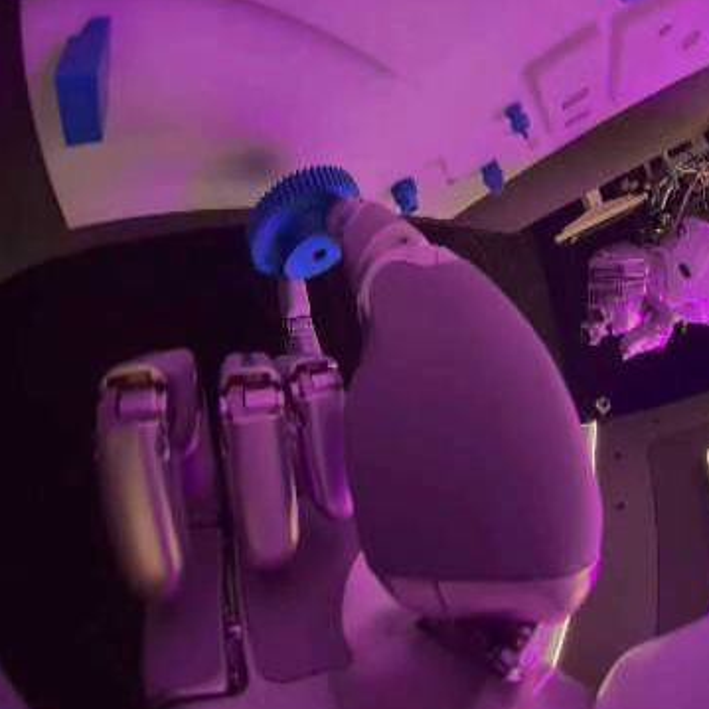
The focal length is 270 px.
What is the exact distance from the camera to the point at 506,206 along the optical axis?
0.36 metres

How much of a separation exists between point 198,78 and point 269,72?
2.7 centimetres

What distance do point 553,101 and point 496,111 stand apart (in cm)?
4.6

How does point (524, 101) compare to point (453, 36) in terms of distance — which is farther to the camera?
point (524, 101)

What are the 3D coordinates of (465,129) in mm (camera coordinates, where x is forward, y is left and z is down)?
(149, -77, -126)

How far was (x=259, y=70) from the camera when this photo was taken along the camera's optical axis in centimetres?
7.3

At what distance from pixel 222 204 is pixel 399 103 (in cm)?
11.5

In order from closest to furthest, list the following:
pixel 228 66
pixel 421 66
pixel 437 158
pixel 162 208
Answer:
pixel 228 66
pixel 421 66
pixel 162 208
pixel 437 158

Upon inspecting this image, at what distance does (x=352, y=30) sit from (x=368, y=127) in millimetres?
64

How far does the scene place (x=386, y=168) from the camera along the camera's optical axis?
0.17 metres

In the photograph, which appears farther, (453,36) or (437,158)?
(437,158)

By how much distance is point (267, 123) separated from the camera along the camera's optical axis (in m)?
0.10

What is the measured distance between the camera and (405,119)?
0.418 feet

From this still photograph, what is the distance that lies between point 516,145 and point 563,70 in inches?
3.81

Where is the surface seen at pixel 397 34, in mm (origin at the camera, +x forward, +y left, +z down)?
(70, -15, -96)

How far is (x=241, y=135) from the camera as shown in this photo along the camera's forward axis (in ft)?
0.33

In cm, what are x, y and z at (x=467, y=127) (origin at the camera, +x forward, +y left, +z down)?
(14.7, -7.8, -12.6)

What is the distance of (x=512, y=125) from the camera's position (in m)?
0.14

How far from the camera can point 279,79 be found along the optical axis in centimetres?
8.0

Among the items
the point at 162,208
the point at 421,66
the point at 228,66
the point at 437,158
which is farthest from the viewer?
the point at 437,158

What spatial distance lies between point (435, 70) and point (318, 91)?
0.06 metres

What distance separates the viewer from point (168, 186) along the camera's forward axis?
107mm

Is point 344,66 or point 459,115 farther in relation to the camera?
point 459,115
